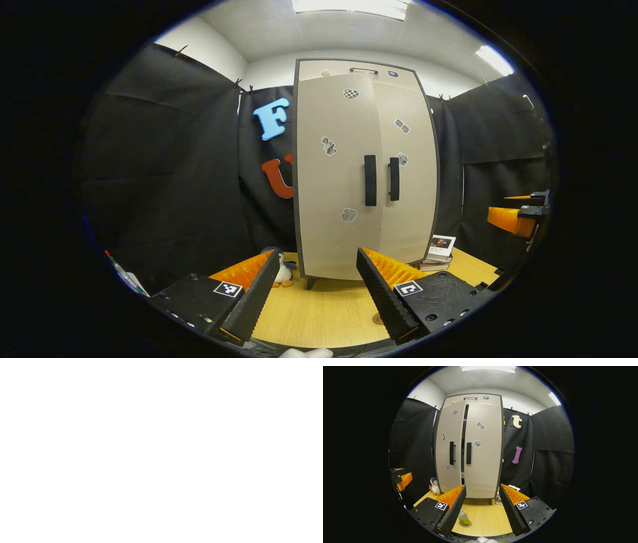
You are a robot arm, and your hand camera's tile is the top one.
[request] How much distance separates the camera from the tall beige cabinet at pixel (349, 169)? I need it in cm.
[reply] Maybe 43.4 cm.
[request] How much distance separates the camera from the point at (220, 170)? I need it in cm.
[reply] Maybe 81.7 cm.
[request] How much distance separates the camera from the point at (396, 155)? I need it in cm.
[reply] Maybe 41.3 cm.
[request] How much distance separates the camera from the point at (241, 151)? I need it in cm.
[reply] Maybe 99.7 cm.
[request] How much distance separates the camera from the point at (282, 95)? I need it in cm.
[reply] Maybe 98.3 cm.
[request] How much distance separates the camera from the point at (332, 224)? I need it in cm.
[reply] Maybe 46.1 cm.
